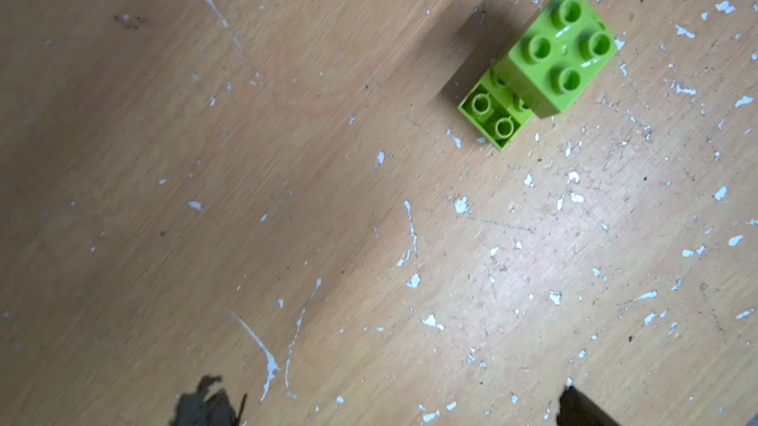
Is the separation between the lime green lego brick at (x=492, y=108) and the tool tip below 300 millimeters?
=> Yes
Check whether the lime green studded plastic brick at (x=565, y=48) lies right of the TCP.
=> Yes
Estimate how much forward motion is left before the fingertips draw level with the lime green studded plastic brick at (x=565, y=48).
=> Roughly 0.081 meters
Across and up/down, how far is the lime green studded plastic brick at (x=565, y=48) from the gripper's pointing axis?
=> Right by 0.068 meters, then up by 0.085 meters
